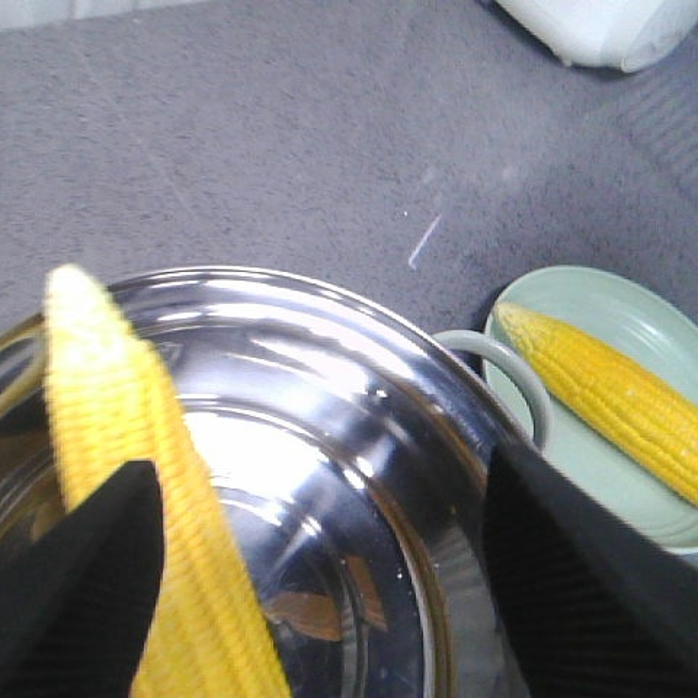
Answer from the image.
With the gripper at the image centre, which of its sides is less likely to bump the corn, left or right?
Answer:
Left.
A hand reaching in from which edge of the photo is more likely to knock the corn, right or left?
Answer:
Right.
